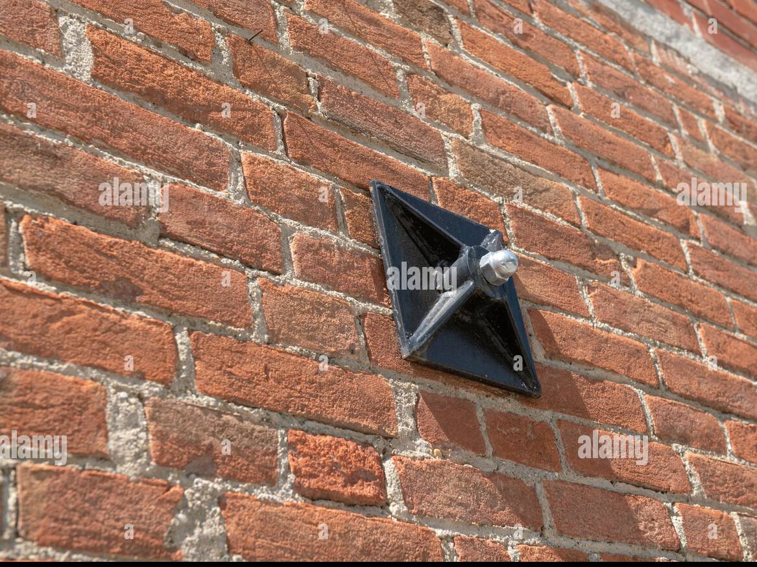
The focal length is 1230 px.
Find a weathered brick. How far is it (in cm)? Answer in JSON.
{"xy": [135, 271], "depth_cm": 95.3}
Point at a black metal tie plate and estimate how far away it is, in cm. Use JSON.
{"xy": [458, 297], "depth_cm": 108.5}
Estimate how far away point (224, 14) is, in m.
1.119
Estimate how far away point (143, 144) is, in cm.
100.4
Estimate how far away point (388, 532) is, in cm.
99.3
